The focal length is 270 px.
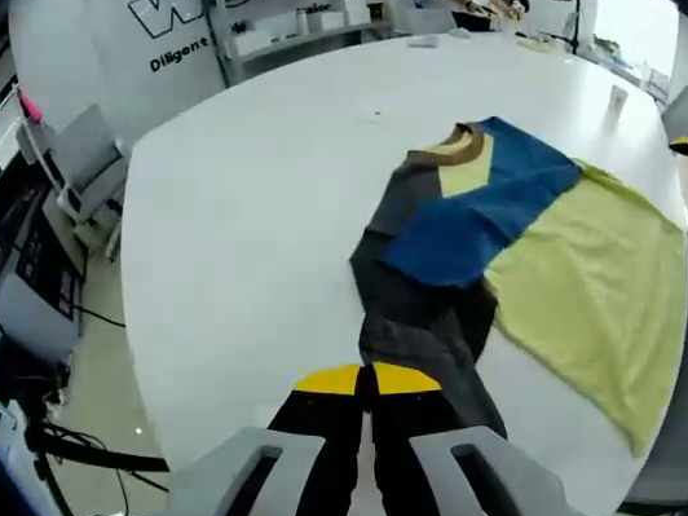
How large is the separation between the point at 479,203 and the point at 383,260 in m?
0.116

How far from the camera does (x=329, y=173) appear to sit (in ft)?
1.121

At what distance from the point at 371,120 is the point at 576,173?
33.4cm

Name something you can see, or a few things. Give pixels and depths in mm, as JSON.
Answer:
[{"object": "white table", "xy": [242, 226], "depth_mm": 308}, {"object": "brown collar", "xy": [451, 148], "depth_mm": 330}]

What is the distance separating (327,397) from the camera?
82 mm

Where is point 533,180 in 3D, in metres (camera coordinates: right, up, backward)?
(0.230, 0.092, -0.267)

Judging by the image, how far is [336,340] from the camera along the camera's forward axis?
0.702 ft

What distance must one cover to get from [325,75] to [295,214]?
53.6cm

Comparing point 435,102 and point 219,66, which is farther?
point 219,66

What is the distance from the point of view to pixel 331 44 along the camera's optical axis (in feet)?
7.106

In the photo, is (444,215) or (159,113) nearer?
(444,215)

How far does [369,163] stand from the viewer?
1.125 ft

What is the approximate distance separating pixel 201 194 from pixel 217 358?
0.843ft

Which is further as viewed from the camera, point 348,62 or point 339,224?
point 348,62

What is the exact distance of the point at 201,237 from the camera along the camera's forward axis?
1.020 ft

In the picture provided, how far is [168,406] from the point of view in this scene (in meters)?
0.191

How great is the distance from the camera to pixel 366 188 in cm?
31.5

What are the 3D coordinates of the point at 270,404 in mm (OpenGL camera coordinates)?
(-59, -115, -189)
